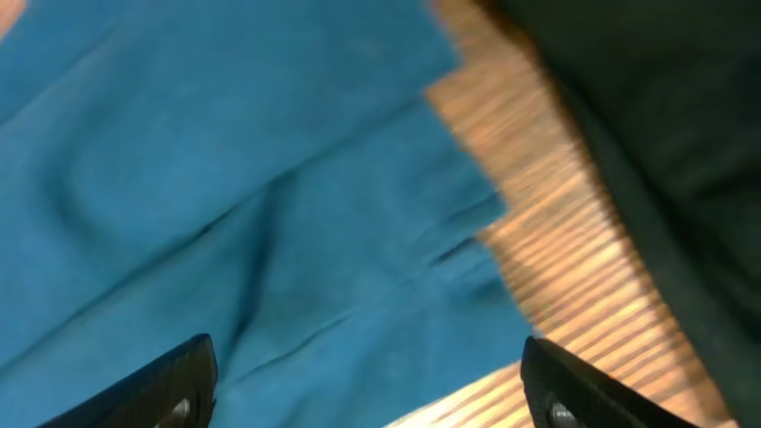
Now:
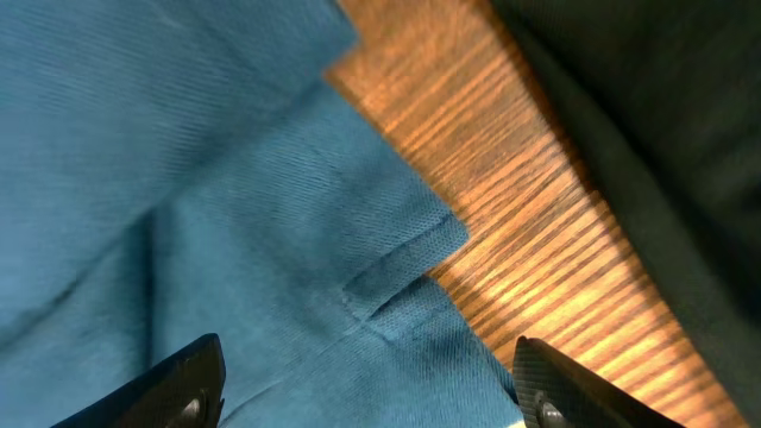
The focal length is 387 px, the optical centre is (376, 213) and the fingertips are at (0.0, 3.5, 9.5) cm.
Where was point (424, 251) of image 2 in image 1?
[475, 218]
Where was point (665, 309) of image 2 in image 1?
[649, 281]
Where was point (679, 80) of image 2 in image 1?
[656, 113]
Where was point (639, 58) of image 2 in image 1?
[631, 98]
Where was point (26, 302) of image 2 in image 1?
[174, 232]
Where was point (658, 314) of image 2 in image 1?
[643, 283]
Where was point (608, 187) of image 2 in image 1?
[610, 183]
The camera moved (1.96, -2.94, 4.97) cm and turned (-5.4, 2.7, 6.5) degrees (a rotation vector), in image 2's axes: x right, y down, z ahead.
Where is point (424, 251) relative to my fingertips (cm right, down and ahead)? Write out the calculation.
In image 1: (475, 218)
Lens distortion: small
With the camera's turn undone = (475, 218) rotated by (5.4, -2.7, -6.5) degrees = (454, 172)
Shift in y = 172 − 251 = -79 px
Pixels from centre = 172 − 213 = -41 px
Depth = (focal length × move down − pixels from centre × move ahead) ÷ shift = (387 × (-2.94) − (-41) × 4.97) ÷ (-79) = (-1137.78 − (-203.77)) ÷ (-79) = -934.01 ÷ (-79) = 11.8 cm
Right of the camera = (x − centre x) × depth ÷ focal length = (424 − 376) × 11.8 ÷ 387 = 1.5 cm
Down from the camera = (y − centre y) × depth ÷ focal length = (251 − 213) × 11.8 ÷ 387 = 1.2 cm
From the fingertips = (right, down, depth) − fingertips = (1.5, 1.2, 11.8) − (0.0, 3.5, 9.5) = (1.5, -2.3, 2.3) cm
Between the fingers? no
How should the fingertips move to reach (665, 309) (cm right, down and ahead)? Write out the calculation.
In image 1: (649, 281)
Lens distortion: small
With the camera's turn undone = (649, 281) rotated by (5.4, -2.7, -6.5) degrees = (624, 213)
Shift in y = 213 − 309 = -96 px
Pixels from centre = 213 − 213 = 0 px
Depth = (focal length × move down − pixels from centre × move ahead) ÷ shift = (387 × (-2.94) − 0 × 4.97) ÷ (-96) = (-1137.78 − 0) ÷ (-96) = -1137.78 ÷ (-96) = 11.9 cm
Right of the camera = (x − centre x) × depth ÷ focal length = (665 − 376) × 11.9 ÷ 387 = 8.9 cm
Down from the camera = (y − centre y) × depth ÷ focal length = (309 − 213) × 11.9 ÷ 387 = 3.0 cm
From the fingertips = (right, down, depth) − fingertips = (8.9, 3.0, 11.9) − (0.0, 3.5, 9.5) = (8.9, -0.5, 2.4) cm
Between the fingers? no
